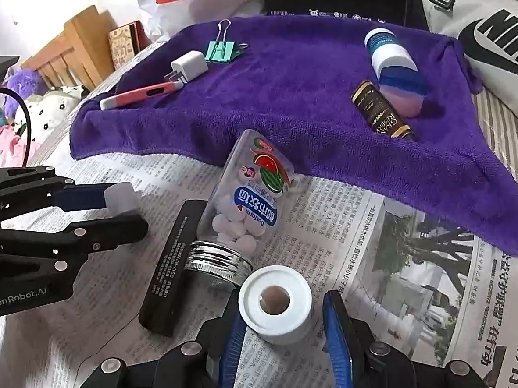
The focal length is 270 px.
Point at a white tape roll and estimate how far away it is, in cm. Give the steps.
Location: (276, 295)
Opposite edges: (238, 305), (311, 304)
Apparent size = √((311 - 238)² + (305 - 304)²) = 73 px
Real size ≈ 2.8 cm
Depth = focal length · real size / apparent size = 270 · 2.8 / 73 = 10.4 cm
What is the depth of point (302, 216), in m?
0.149
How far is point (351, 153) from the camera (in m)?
0.133
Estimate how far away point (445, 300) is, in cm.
11.5
